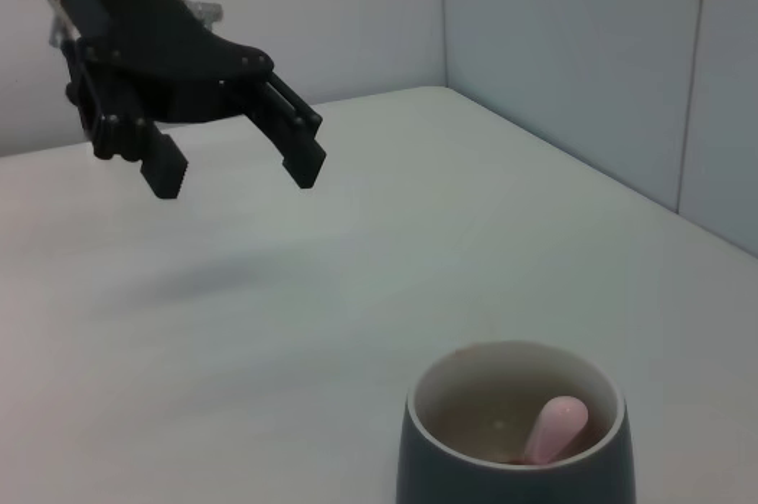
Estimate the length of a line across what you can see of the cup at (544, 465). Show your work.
True span ≈ 8.8 cm
Opposite edges: (398, 465), (633, 465)
Apparent span = 633 - 398 = 235 px
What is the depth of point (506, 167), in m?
0.743
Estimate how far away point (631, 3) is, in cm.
63.7
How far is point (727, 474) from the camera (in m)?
0.407
